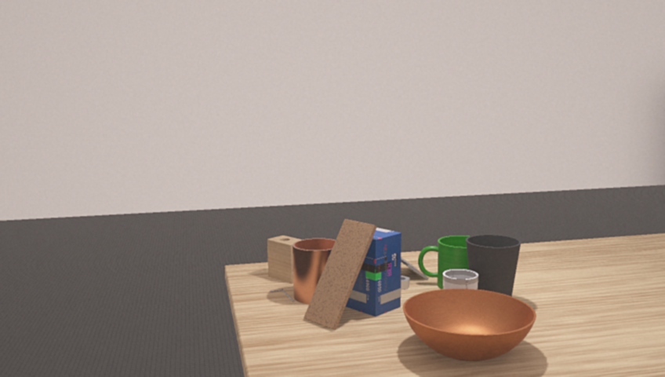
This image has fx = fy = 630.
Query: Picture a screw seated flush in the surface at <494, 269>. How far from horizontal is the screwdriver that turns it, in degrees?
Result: 7
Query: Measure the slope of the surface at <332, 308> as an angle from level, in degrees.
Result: 57
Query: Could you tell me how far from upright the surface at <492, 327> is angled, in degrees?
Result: 48
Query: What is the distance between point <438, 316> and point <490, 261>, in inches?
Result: 5.5
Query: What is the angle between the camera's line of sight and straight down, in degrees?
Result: 81
